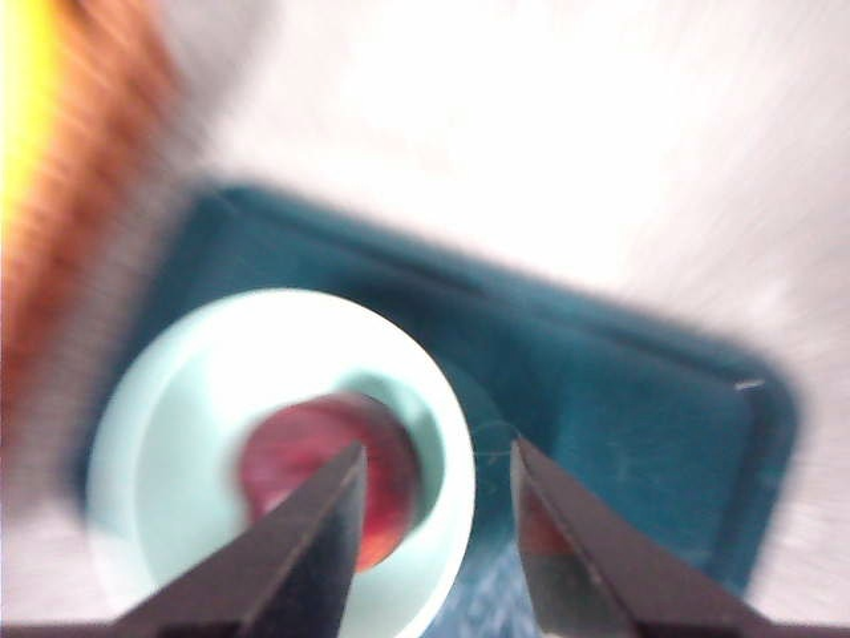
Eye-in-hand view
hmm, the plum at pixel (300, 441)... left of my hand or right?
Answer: Pretty sure it's left.
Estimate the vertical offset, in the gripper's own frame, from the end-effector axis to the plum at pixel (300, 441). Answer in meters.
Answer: Shift 0.033 meters down.
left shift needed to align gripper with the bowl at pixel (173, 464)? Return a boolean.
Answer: true
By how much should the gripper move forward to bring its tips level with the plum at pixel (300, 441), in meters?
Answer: 0.059 meters or so.
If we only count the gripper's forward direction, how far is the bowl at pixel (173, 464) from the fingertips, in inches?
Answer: About 3.1 inches along the axis.
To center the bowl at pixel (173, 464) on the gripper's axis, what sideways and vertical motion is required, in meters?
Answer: Go 0.096 meters left and 0.056 meters down.
